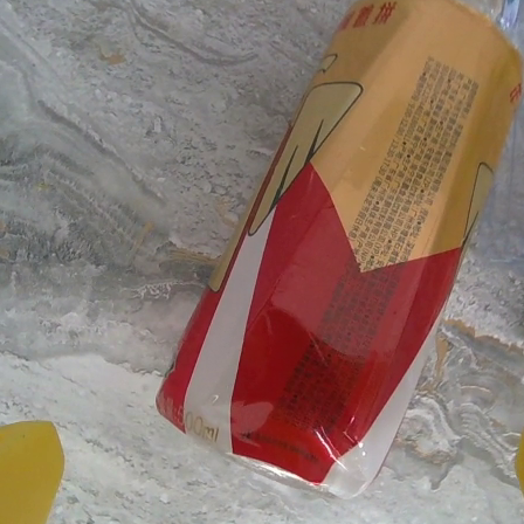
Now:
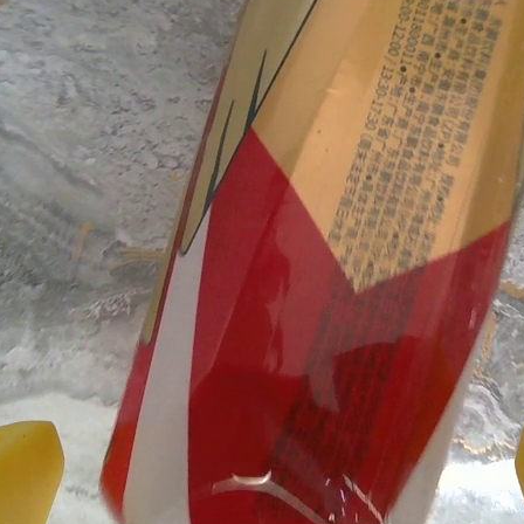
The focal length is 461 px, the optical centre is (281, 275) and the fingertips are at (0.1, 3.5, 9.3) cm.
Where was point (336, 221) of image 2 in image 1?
[354, 226]
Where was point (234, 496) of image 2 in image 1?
[263, 400]
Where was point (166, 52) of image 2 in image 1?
[231, 113]
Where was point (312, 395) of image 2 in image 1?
[325, 336]
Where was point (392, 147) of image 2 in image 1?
[393, 187]
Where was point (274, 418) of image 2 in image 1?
[298, 347]
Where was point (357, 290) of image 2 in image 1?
[362, 271]
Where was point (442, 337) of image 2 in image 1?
[412, 314]
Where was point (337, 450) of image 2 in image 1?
[335, 380]
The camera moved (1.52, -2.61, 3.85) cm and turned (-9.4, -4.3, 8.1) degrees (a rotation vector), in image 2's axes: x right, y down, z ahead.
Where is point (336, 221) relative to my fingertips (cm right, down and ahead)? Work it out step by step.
Same point in image 1: (354, 226)
Lens distortion: small
With the camera's turn undone = (354, 226) rotated by (9.4, 4.3, -8.1) degrees = (379, 133)
Shift in y = 133 - 221 = -88 px
Pixels from centre = 133 - 275 = -142 px
Depth = (focal length * move down - pixels from centre * move ahead) / shift = (461 * (-2.61) - (-142) * 3.85) / (-88) = (-1203.21 - (-546.7)) / (-88) = -656.51 / (-88) = 7.5 cm
Right of the camera = (x - centre x) * depth / focal length = (336 - 281) * 7.5 / 461 = 0.9 cm
Down from the camera = (y - centre y) * depth / focal length = (221 - 275) * 7.5 / 461 = -0.9 cm
From the fingertips = (right, down, depth) - fingertips = (0.9, -0.9, 7.5) - (0.1, 3.5, 9.3) = (0.8, -4.4, -1.8) cm
Between the fingers? no
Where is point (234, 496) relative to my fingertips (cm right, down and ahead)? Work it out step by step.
Same point in image 1: (263, 400)
Lens distortion: small
With the camera's turn undone = (263, 400) rotated by (9.4, 4.3, -8.1) degrees = (310, 321)
Shift in y = 321 - 496 = -175 px
Pixels from centre = 321 - 275 = 46 px
Depth = (focal length * move down - pixels from centre * move ahead) / shift = (461 * (-2.61) - 46 * 3.85) / (-175) = (-1203.21 - 177.1) / (-175) = -1380.31 / (-175) = 7.9 cm
Right of the camera = (x - centre x) * depth / focal length = (234 - 281) * 7.9 / 461 = -0.8 cm
Down from the camera = (y - centre y) * depth / focal length = (496 - 275) * 7.9 / 461 = 3.8 cm
From the fingertips = (right, down, depth) - fingertips = (-0.8, 3.8, 7.9) - (0.1, 3.5, 9.3) = (-0.9, 0.3, -1.4) cm
Between the fingers? yes
